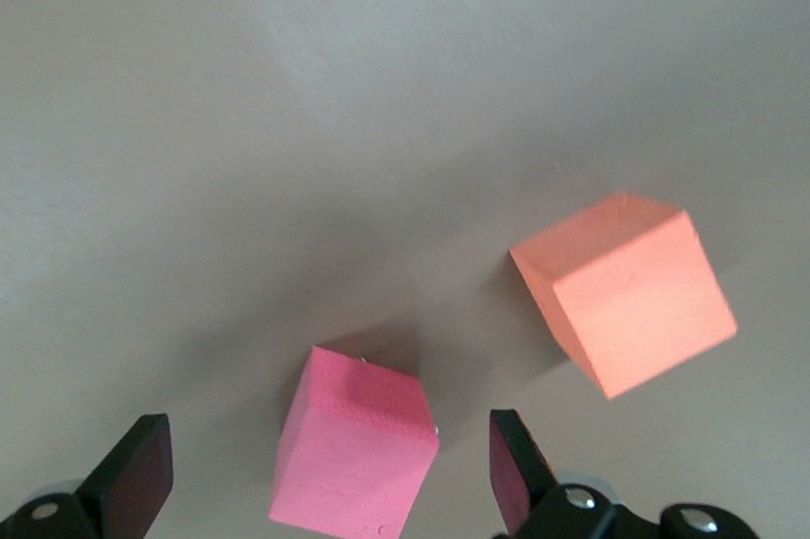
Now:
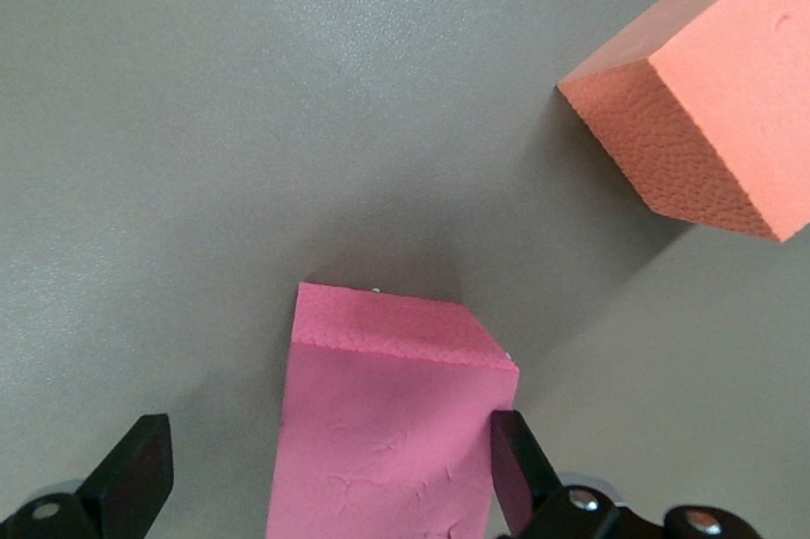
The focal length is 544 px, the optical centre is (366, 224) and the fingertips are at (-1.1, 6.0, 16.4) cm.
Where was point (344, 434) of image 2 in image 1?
[328, 462]
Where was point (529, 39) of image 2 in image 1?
[497, 216]
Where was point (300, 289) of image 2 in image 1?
[312, 351]
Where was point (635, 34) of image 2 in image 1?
[560, 241]
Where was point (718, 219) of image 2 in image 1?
[583, 369]
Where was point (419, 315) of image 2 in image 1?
[388, 387]
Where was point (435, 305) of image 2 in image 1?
[399, 378]
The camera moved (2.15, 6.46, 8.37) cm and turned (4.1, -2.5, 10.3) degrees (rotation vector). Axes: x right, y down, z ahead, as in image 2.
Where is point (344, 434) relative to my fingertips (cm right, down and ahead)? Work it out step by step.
Same point in image 1: (328, 462)
Lens distortion: small
Corrected for the turn = (328, 462) rotated by (-4.1, 2.5, -10.3) degrees = (399, 511)
Shift in y = 511 - 434 = 77 px
Pixels from centre = 511 - 224 = 287 px
Depth = (focal length * move down - pixels from centre * move ahead) / shift = (544 * 6.46 - 287 * 8.37) / 77 = (3514.24 - 2402.19) / 77 = 1112.05 / 77 = 14.4 cm
Right of the camera = (x - centre x) * depth / focal length = (344 - 366) * 14.4 / 544 = -0.6 cm
Down from the camera = (y - centre y) * depth / focal length = (434 - 224) * 14.4 / 544 = 5.6 cm
From the fingertips = (right, down, depth) - fingertips = (-0.6, 5.6, 14.4) - (-1.1, 6.0, 16.4) = (0.5, -0.4, -2.0) cm
Would the fingertips close on that exact spot? yes
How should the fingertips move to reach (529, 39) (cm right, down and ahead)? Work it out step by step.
Same point in image 1: (497, 216)
Lens distortion: small
Corrected for the turn = (497, 216) rotated by (-4.1, 2.5, -10.3) degrees = (522, 229)
Shift in y = 229 - 39 = 190 px
Pixels from centre = 229 - 224 = 5 px
Depth = (focal length * move down - pixels from centre * move ahead) / shift = (544 * 6.46 - 5 * 8.37) / 190 = (3514.24 - 41.85) / 190 = 3472.39 / 190 = 18.3 cm
Right of the camera = (x - centre x) * depth / focal length = (529 - 366) * 18.3 / 544 = 5.5 cm
Down from the camera = (y - centre y) * depth / focal length = (39 - 224) * 18.3 / 544 = -6.2 cm
From the fingertips = (right, down, depth) - fingertips = (5.5, -6.2, 18.3) - (-1.1, 6.0, 16.4) = (6.6, -12.2, 1.9) cm
Would the fingertips close on that exact spot? no
